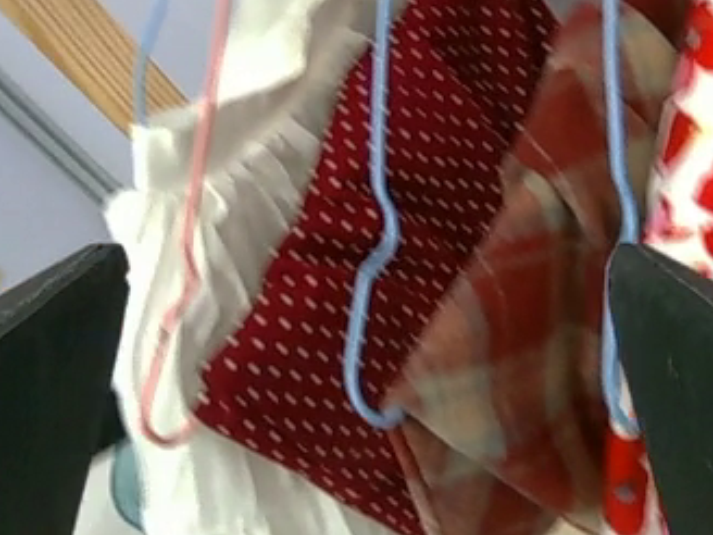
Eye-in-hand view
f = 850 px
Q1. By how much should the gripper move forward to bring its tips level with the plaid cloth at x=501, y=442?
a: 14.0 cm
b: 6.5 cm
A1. b

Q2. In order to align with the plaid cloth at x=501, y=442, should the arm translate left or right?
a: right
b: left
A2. a

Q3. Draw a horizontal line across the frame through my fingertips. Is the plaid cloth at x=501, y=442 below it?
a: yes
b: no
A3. a

